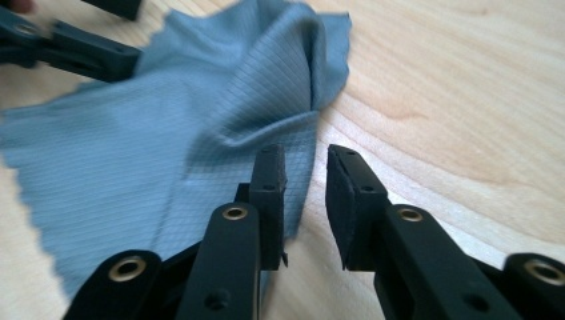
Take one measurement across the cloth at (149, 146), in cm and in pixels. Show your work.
True span ~ 16.6 cm
Opposite edges: (17, 182), (333, 98)
Apparent span = sqrt((333 - 17)**2 + (182 - 98)**2) = 327 px
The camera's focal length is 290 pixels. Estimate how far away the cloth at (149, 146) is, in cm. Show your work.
Depth = focal length * true span / apparent span = 290 * 16.6 / 327 = 14.7 cm
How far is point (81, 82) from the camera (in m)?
0.172
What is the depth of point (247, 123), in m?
0.119
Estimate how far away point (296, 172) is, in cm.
12.2
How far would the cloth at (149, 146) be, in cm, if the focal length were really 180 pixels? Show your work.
Depth = focal length * true span / apparent span = 180 * 16.6 / 327 = 9.1 cm
